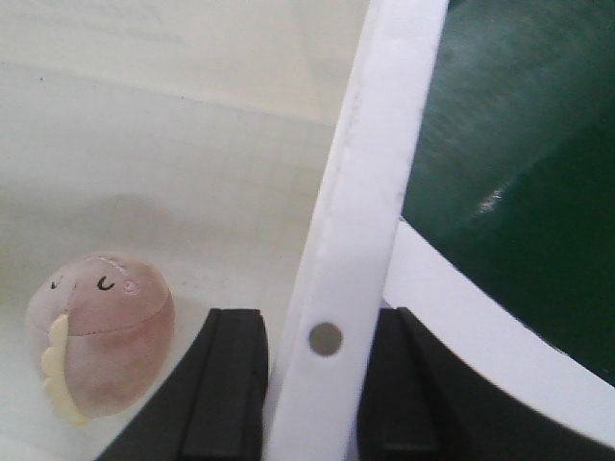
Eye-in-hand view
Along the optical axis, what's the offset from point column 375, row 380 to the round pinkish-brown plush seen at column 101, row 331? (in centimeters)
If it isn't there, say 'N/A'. 16.2 cm
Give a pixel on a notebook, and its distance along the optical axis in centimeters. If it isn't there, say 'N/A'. N/A
